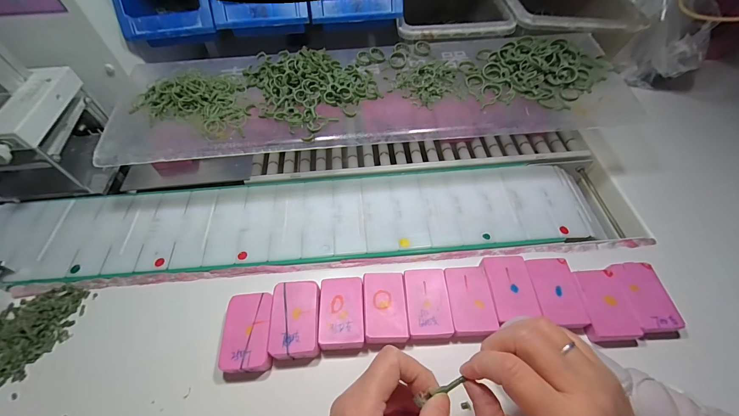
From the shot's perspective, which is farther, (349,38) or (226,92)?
(349,38)

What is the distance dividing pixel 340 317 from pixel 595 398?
0.674ft

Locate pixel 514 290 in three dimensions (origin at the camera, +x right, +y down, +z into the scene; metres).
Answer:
(0.150, 0.085, 0.326)

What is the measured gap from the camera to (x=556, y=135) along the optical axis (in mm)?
482

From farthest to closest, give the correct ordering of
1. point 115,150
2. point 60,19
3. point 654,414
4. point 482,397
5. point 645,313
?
point 60,19
point 115,150
point 645,313
point 654,414
point 482,397

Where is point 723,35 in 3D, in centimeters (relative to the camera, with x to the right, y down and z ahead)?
(73.7, -35.8, 65.5)

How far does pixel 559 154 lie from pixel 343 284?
14.31 inches

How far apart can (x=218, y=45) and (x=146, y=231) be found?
1.391 feet

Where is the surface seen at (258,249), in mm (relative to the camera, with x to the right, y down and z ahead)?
(-131, 49, 370)

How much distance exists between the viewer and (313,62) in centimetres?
36.2

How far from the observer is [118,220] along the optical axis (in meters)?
0.400

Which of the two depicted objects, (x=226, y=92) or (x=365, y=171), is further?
(x=365, y=171)

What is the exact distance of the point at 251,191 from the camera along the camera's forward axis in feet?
1.382

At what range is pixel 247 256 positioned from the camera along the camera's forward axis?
367 millimetres

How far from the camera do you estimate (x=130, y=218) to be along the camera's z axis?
40.3 cm

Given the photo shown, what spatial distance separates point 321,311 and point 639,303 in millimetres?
319

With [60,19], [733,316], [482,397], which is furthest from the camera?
[733,316]

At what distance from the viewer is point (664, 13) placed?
451mm

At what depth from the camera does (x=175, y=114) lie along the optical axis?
0.366 metres

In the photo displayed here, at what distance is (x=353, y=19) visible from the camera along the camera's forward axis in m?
0.424

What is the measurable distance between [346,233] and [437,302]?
13.0cm

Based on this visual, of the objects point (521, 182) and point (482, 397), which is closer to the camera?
point (482, 397)

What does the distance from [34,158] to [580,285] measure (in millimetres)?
654
